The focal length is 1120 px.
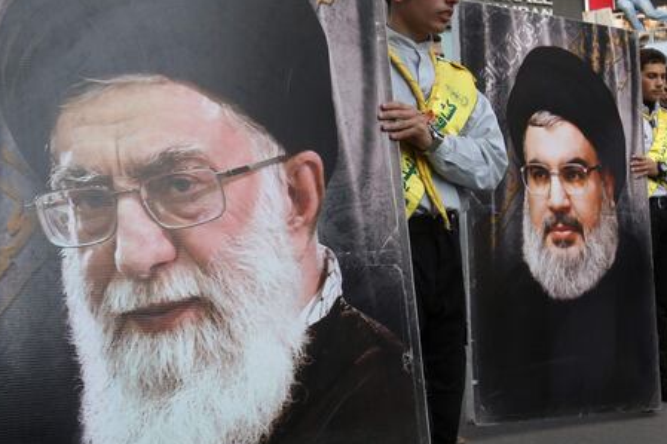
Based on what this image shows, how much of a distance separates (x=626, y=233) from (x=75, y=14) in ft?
13.0

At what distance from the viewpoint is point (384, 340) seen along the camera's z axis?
9.31ft

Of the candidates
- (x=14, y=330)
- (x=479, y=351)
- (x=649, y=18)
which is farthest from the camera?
(x=649, y=18)

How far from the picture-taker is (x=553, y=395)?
211 inches

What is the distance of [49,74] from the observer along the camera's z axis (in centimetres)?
237

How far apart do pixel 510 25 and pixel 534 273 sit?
117 centimetres

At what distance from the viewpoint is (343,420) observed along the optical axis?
2.73 metres

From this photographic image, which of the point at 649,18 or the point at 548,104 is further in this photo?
the point at 649,18

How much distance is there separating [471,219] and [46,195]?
3085 mm

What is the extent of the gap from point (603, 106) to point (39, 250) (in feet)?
12.9

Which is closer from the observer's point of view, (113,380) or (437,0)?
(113,380)

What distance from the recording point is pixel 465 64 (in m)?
5.10

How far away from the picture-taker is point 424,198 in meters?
3.39

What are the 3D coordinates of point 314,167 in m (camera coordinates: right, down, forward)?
(-0.05, -0.13, 2.76)

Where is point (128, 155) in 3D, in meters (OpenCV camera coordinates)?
(-0.45, -0.15, 2.45)

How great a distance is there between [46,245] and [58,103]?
0.31 metres

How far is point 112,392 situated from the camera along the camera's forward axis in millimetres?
2411

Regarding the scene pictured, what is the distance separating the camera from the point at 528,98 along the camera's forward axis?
17.5ft

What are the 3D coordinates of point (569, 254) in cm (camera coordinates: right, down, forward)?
(113, 15, 552)

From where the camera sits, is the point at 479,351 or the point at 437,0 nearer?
the point at 437,0

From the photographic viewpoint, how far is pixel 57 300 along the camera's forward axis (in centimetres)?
236

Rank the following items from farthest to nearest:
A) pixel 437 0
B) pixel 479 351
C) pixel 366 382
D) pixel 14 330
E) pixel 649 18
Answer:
pixel 649 18 > pixel 479 351 > pixel 437 0 > pixel 366 382 > pixel 14 330

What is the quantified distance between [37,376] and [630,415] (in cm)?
406
